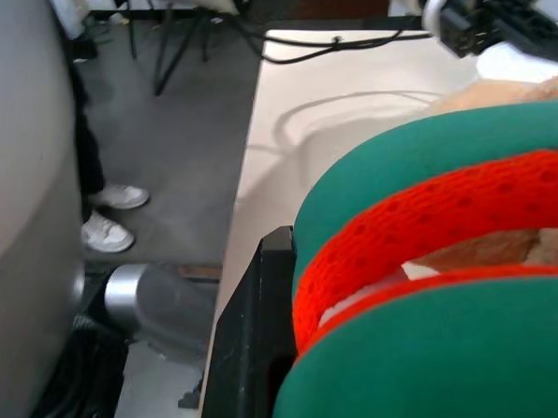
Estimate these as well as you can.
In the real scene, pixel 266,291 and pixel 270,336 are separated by 0.7 cm, point to point.
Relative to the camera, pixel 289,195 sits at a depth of 34.1 cm.
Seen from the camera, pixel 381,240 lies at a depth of 6.1 cm.
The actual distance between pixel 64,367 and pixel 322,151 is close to 28.4 cm.
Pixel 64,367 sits 27.1 cm from the camera.
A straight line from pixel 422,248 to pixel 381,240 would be 0.8 cm long.
